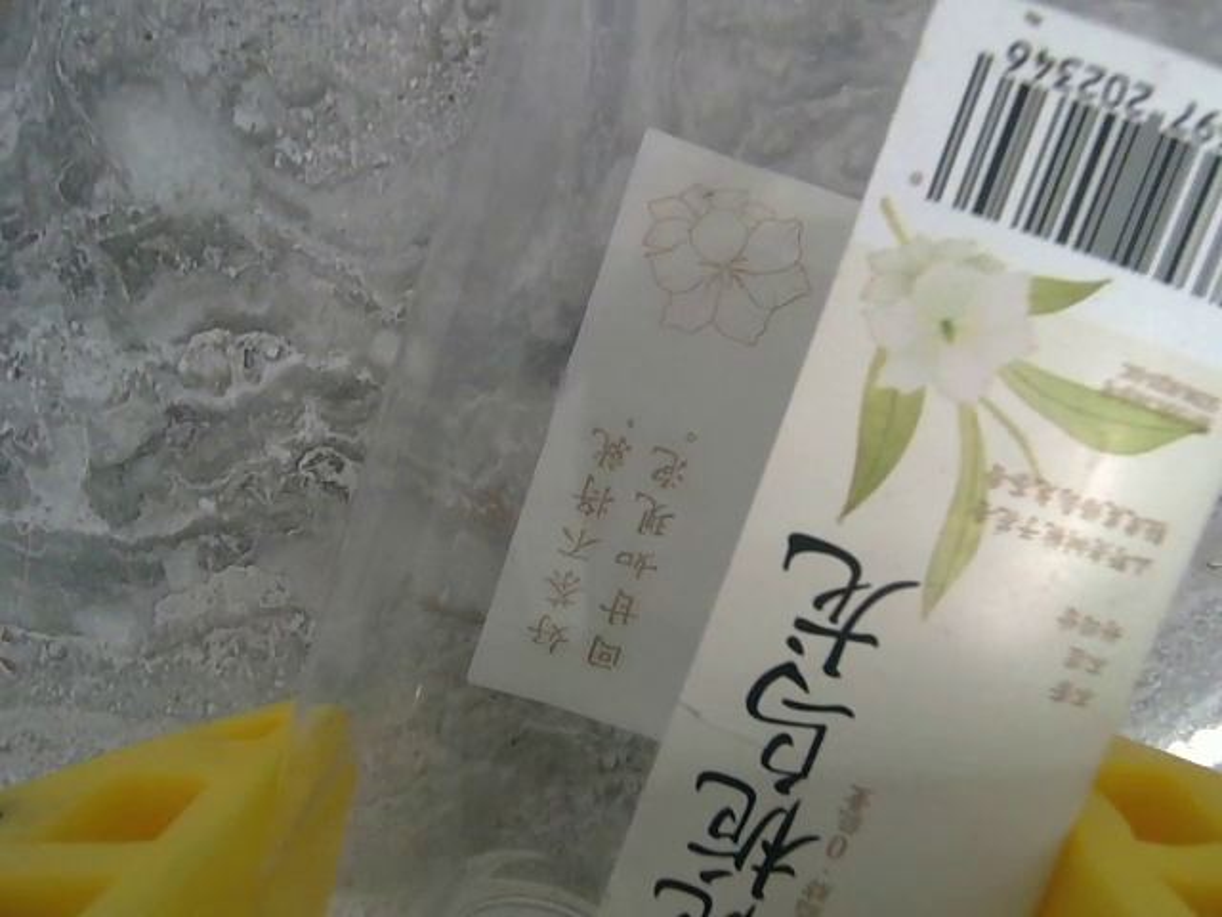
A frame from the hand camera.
- For a 0.96 cm opening, is the white flower at pixel (722, 256) narrow enough?
- no
- Of the white flower at pixel (722, 256) and the barcode, which one is farther from the camera? Answer in a sentence.
- I'd go with the white flower.
